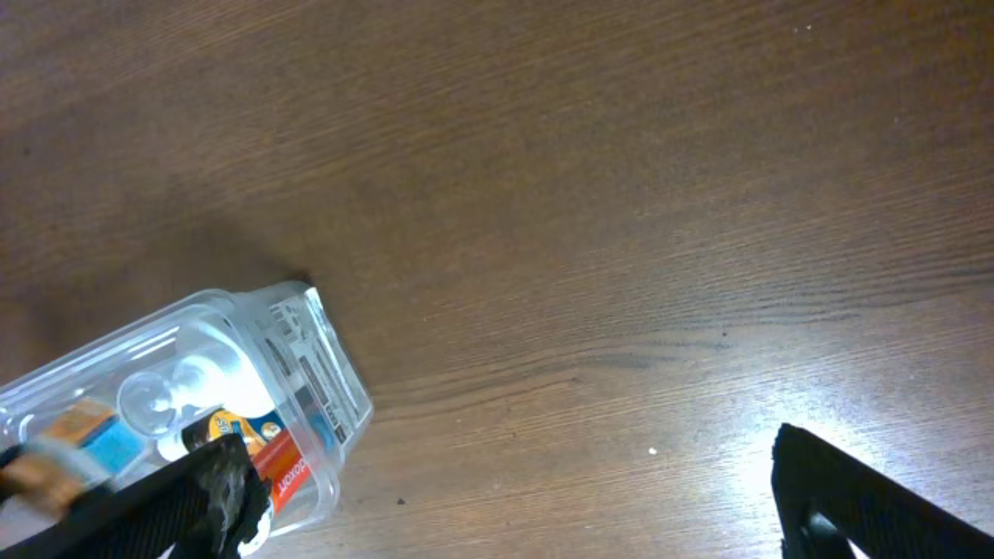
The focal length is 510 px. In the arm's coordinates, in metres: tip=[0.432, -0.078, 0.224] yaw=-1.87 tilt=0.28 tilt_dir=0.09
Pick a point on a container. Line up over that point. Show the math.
Container: pixel (233, 351)
Where the gripper would land: (533, 274)
Offset right in the image ≈ -0.142 m
Offset up in the image ≈ -0.027 m
Image right, in the arm's axes = (cos(yaw), sin(yaw)) = (cos(-1.87), sin(-1.87)) = (-0.295, -0.956)
Image up, in the arm's axes = (-sin(yaw), cos(yaw)) = (0.956, -0.295)
Move = offset right * image right + offset up * image up = -0.142 * (-0.295, -0.956) + (-0.027) * (0.956, -0.295) = (0.016, 0.144) m
New position = tip + move = (0.432, -0.078) + (0.016, 0.144) = (0.448, 0.066) m
Length of the move = sqrt(0.016^2 + 0.144^2) = 0.145 m
Lined up before moving (within 0.02 m)? 0.145 >= 0.02, so no
